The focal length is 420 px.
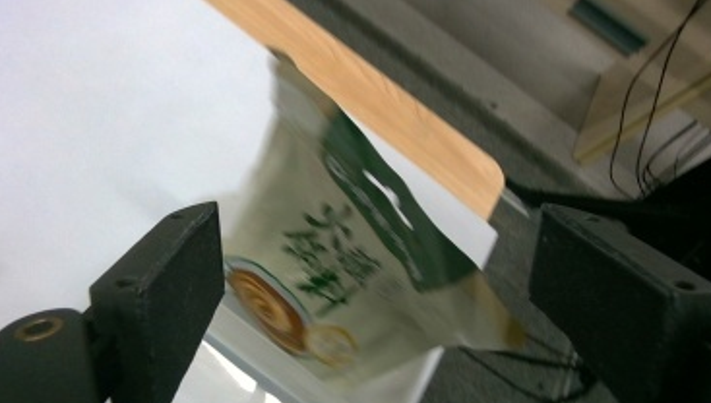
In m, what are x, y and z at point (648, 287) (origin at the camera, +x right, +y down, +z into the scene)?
(0.047, 0.014, 0.069)

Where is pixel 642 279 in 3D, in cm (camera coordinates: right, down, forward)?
(4.7, 1.3, 7.1)

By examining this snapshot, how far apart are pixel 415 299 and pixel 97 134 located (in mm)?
243

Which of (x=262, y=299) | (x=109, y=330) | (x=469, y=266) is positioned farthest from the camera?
(x=262, y=299)

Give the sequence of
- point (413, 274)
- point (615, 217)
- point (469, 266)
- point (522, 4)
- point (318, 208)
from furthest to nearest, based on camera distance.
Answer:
point (522, 4) → point (615, 217) → point (318, 208) → point (413, 274) → point (469, 266)

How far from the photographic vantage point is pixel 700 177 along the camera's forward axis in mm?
993

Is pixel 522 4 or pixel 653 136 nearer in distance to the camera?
pixel 653 136

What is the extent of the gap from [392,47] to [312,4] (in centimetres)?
28.7

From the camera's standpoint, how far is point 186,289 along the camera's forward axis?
7.9 centimetres

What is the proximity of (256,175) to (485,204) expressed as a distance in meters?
0.261

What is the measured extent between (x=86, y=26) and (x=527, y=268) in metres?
1.132

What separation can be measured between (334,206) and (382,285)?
0.138 ft

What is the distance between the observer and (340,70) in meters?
0.413

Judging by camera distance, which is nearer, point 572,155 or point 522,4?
point 572,155

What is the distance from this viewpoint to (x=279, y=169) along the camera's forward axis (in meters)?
0.196

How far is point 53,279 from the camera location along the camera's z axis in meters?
0.234

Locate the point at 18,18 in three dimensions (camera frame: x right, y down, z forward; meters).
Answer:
(-0.249, -0.135, 0.298)

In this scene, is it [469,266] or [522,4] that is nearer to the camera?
[469,266]

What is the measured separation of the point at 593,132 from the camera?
139.4cm

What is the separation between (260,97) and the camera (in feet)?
1.122

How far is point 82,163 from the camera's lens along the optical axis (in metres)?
0.268

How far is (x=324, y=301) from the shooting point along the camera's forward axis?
21.0cm

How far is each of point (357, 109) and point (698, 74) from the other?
1.130 m
